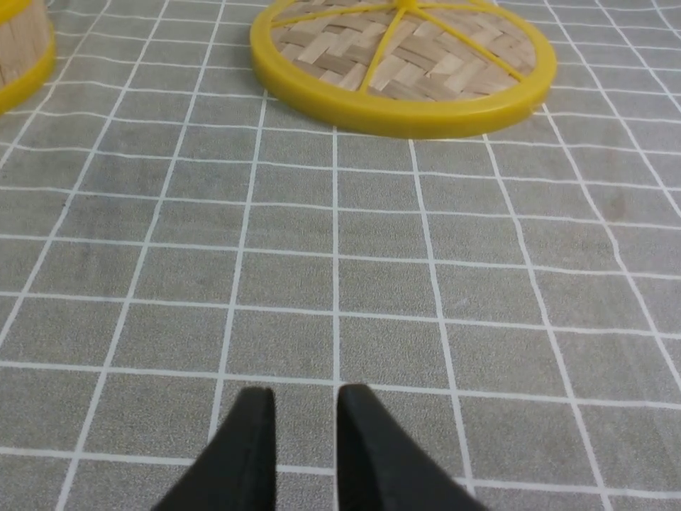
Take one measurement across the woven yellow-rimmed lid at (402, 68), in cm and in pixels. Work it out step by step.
Actual size ≈ 21.3 cm
Endpoints: (255, 68), (554, 68)
Size in pixels = 554 − 255 = 299 px
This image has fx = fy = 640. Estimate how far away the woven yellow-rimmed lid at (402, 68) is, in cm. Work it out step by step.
Depth = focal length × actual size / size in pixels = 640 × 21.3 / 299 = 45.6 cm
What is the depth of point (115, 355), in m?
0.277
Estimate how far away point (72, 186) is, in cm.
36.5
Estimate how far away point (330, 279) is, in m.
0.317
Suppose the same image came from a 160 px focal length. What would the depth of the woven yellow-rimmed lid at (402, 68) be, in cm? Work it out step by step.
Depth = focal length × actual size / size in pixels = 160 × 21.3 / 299 = 11.4 cm
